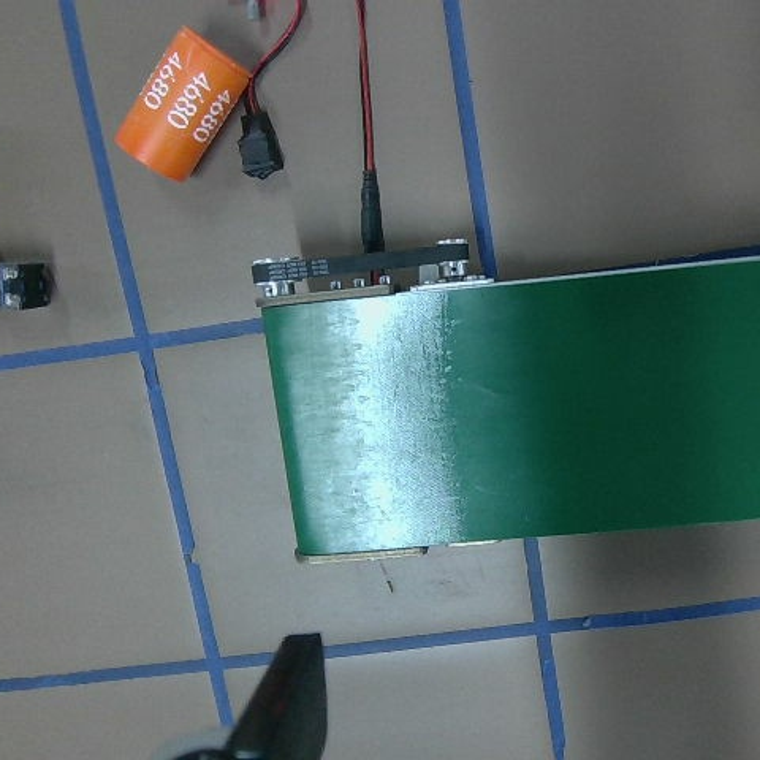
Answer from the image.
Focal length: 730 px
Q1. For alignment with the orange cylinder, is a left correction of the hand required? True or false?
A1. True.

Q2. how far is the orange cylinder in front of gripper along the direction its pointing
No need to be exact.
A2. 11 inches.

